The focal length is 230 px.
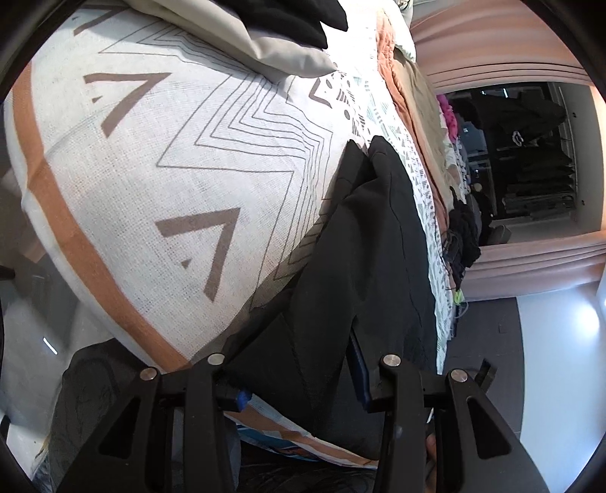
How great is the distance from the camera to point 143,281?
0.238ft

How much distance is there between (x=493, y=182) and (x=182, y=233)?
9.233ft

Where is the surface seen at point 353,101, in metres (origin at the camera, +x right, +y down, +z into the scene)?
(0.079, -0.237, 0.295)

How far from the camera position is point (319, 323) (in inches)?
3.75

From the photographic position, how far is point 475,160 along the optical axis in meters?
1.847

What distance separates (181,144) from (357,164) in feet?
0.593

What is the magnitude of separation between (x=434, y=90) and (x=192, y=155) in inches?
65.95

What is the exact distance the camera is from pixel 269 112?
0.428 feet

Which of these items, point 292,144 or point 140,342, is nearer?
point 140,342

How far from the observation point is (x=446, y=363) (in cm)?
150.3

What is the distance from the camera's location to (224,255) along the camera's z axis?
4.07 inches

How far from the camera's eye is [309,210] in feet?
0.516

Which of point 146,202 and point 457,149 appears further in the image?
point 457,149

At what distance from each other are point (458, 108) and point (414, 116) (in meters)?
1.627

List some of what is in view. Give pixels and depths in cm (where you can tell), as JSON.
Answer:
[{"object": "open wardrobe", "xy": [530, 151]}, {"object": "tan blanket", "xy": [413, 87], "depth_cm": 85.0}, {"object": "patterned bedspread", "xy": [171, 171], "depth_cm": 8.1}]

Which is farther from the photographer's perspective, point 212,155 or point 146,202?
point 212,155

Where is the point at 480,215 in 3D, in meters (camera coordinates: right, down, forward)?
(1.610, -0.364, 1.620)

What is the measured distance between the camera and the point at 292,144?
0.148m
